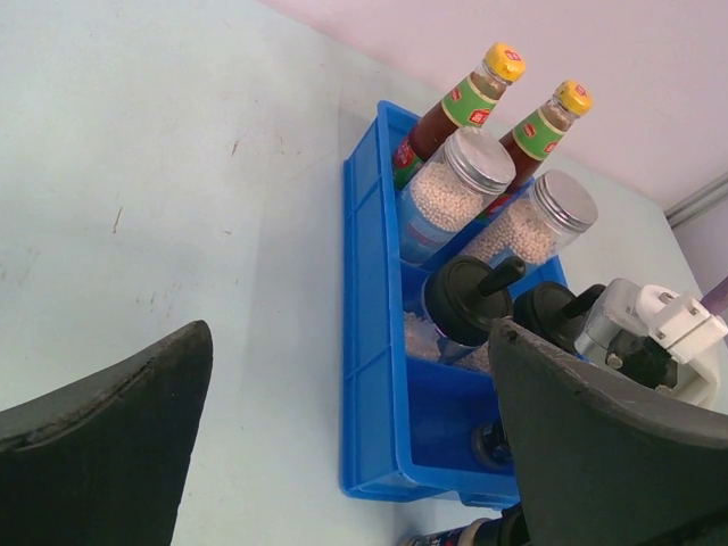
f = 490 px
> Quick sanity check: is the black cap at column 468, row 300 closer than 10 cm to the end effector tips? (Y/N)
N
